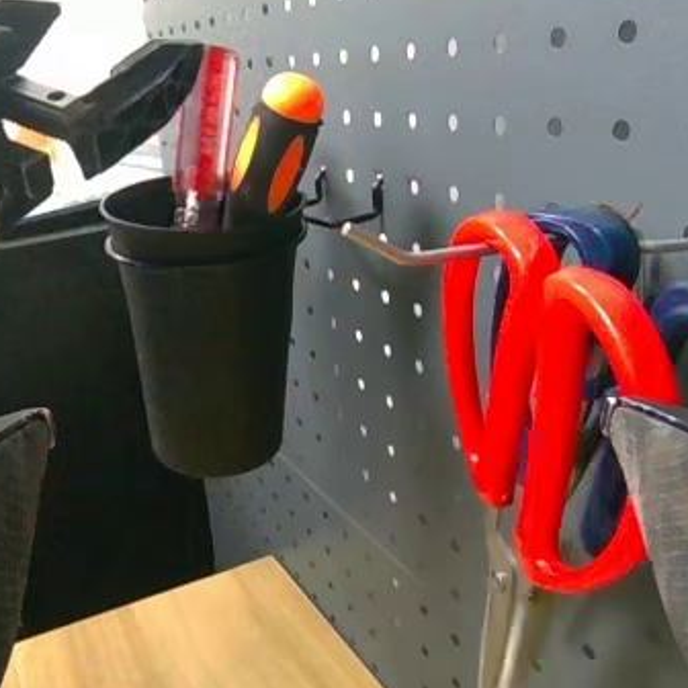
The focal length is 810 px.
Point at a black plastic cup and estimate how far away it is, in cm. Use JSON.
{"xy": [209, 293], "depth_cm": 29.6}
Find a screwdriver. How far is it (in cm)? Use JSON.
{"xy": [281, 130], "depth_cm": 26.5}
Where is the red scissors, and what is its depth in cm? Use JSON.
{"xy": [560, 304], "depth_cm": 18.0}
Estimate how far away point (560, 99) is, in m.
0.228
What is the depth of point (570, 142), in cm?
22.7
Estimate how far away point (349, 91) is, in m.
0.339
